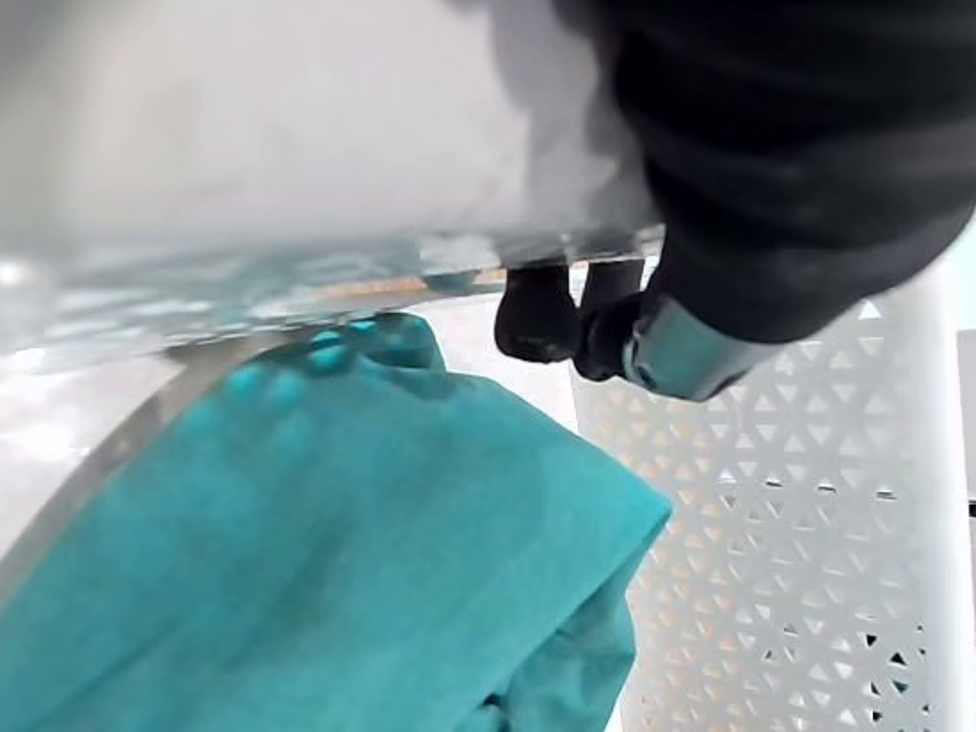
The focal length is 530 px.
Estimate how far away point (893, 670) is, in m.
0.17
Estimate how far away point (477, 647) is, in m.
0.14
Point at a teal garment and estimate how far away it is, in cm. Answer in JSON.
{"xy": [288, 555], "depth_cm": 12.8}
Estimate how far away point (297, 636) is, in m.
0.12
